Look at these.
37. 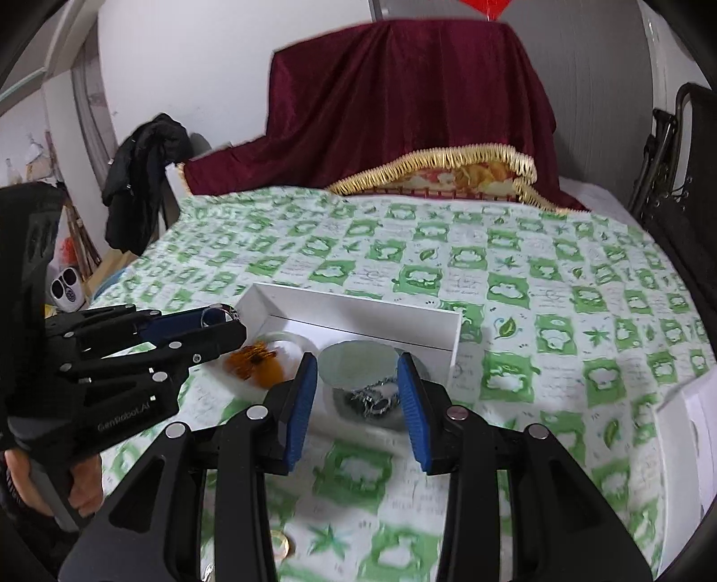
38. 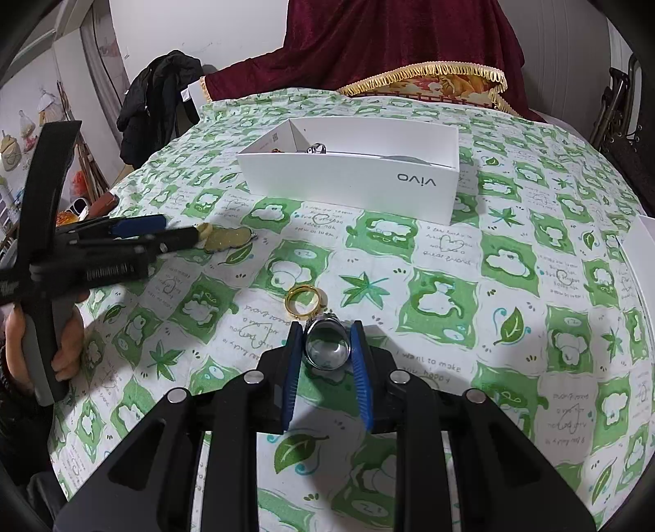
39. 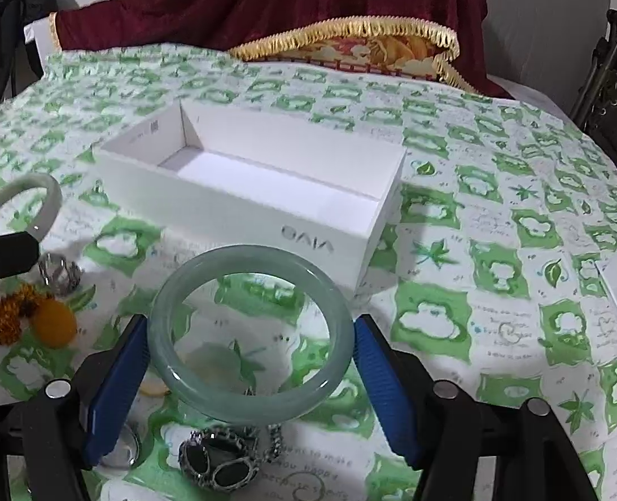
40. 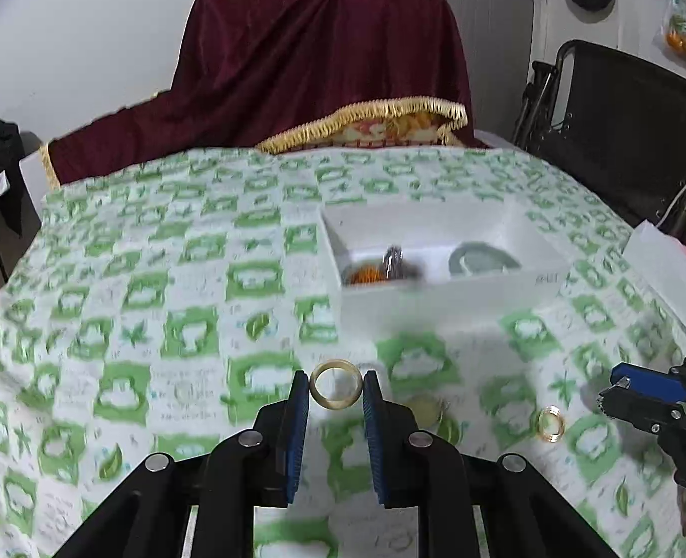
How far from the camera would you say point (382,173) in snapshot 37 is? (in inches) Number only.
16.0
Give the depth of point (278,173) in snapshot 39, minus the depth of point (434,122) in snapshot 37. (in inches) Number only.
-2.7
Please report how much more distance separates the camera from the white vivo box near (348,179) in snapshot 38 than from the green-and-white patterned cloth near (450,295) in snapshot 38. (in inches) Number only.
1.7
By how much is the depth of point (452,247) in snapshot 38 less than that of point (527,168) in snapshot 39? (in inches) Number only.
5.5
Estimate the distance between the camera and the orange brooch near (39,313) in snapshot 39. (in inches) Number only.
5.3
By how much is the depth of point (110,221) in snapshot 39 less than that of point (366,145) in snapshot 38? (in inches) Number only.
1.3
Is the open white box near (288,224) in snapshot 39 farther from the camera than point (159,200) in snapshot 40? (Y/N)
N
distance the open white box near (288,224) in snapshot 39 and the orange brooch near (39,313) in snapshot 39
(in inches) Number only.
5.3
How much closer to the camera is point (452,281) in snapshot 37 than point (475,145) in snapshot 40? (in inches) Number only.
11.0
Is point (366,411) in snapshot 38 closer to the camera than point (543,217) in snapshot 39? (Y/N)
Y
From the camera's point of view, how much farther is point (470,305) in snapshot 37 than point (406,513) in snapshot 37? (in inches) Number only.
4.3
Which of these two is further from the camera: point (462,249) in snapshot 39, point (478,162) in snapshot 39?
point (478,162) in snapshot 39
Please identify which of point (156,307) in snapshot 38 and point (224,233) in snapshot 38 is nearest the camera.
point (156,307) in snapshot 38
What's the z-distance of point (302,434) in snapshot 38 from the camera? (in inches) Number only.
3.7
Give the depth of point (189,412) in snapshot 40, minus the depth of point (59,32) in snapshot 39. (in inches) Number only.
-11.0
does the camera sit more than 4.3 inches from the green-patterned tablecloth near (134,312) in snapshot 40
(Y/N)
Y
